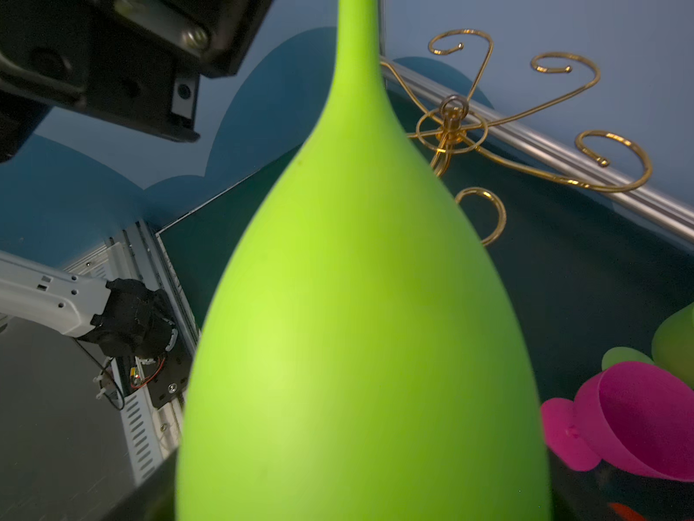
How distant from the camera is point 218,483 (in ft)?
0.181

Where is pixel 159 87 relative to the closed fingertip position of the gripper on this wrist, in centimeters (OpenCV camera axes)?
(-7.5, -10.7, 1.4)

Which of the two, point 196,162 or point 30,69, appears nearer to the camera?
point 30,69

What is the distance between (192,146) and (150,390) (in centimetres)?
47.2

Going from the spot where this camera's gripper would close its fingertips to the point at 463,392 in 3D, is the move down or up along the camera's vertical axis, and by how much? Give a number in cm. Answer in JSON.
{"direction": "up", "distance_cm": 2.1}

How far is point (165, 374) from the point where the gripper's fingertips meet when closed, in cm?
51.4

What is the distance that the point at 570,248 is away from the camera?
1.667ft

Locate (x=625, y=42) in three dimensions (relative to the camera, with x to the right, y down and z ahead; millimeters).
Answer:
(401, -293, 389)

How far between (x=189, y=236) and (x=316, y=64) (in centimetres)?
49.2

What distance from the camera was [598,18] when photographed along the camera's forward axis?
0.395 metres

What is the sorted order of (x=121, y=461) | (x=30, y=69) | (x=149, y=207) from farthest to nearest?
1. (x=149, y=207)
2. (x=121, y=461)
3. (x=30, y=69)

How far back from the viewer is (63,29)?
0.272 feet

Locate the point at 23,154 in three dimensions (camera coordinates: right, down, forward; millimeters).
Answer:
(-560, -173, 506)

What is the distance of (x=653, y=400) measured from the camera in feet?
0.933

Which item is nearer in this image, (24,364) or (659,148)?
(659,148)

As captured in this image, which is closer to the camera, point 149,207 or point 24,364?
point 24,364

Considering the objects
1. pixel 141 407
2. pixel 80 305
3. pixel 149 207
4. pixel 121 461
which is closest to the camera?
pixel 80 305

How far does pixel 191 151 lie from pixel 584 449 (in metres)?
0.853

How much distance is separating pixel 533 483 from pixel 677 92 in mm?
593

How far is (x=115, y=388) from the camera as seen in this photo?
1.665 ft

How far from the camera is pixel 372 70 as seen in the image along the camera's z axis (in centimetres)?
7.0

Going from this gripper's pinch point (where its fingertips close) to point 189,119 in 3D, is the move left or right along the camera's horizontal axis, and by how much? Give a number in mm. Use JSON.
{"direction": "left", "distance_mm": 71}

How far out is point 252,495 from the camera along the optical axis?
2.05 inches

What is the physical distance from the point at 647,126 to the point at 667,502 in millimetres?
470

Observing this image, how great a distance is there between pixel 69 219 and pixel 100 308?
14.03 inches

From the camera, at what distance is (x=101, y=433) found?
47.9cm

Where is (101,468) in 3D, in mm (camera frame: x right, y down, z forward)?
(-356, 280, 456)
